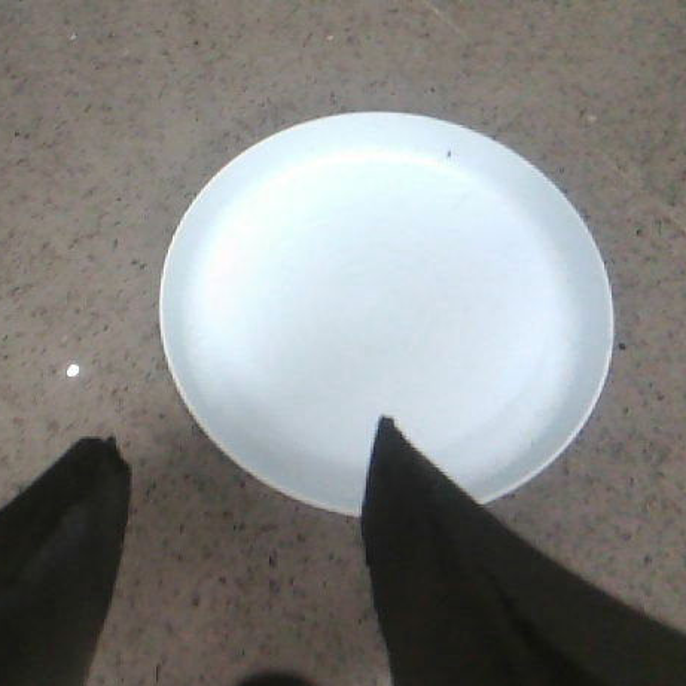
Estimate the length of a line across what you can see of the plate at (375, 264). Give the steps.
Actual size ≈ 18.4 cm
Edge pixels: (161, 332), (608, 290)
Apparent size = √((608 - 161)² + (332 - 290)²) = 449 px
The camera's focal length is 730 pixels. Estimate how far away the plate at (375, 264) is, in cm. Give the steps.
Depth = focal length · actual size / apparent size = 730 · 18.4 / 449 = 29.9 cm
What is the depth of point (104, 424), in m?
0.310
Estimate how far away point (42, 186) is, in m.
0.356
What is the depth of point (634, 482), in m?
0.288
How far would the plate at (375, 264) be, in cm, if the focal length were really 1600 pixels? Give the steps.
Depth = focal length · actual size / apparent size = 1600 · 18.4 / 449 = 65.6 cm
